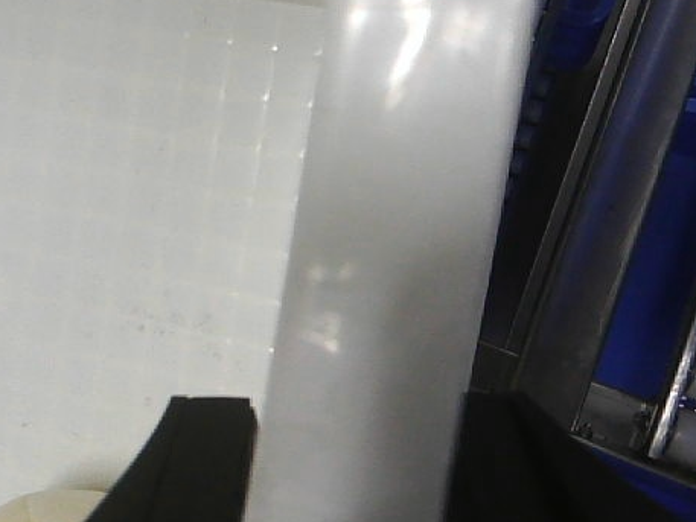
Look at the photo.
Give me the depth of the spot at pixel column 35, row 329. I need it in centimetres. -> 31.6 centimetres.
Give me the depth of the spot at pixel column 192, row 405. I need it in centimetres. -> 11.0 centimetres.
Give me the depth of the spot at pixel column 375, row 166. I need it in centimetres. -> 8.5 centimetres.
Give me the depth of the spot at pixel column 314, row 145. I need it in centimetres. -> 8.6 centimetres.
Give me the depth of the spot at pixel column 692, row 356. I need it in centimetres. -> 42.4 centimetres.
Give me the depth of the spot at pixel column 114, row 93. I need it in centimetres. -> 30.1 centimetres.
